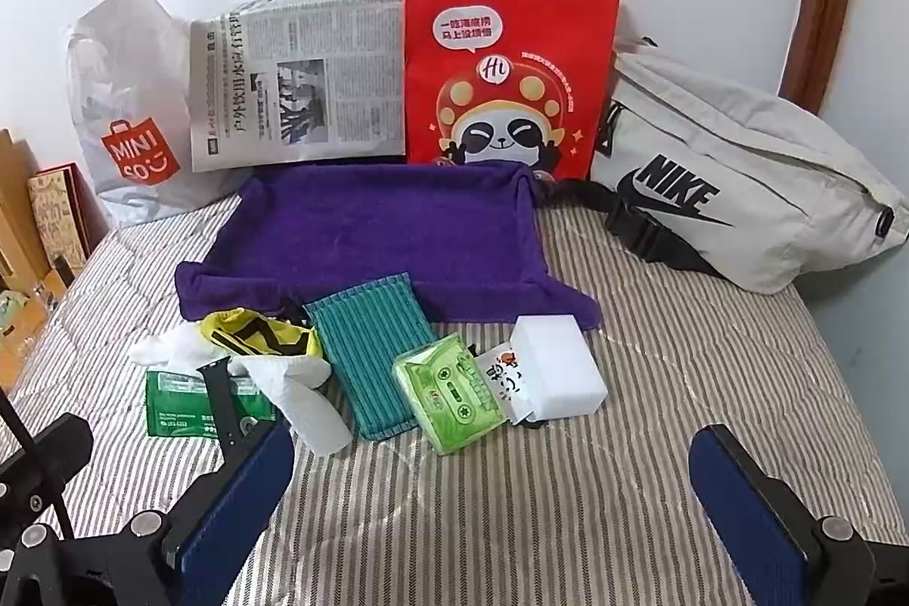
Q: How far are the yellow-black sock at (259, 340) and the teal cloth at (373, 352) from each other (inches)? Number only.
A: 3.8
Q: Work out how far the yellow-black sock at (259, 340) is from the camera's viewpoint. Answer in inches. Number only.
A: 13.3
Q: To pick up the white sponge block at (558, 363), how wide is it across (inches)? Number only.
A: 2.2
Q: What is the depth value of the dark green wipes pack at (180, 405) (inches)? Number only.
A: 11.8
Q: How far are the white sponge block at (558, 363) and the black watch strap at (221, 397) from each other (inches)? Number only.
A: 10.1
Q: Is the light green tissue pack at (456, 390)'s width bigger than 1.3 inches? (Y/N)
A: Y
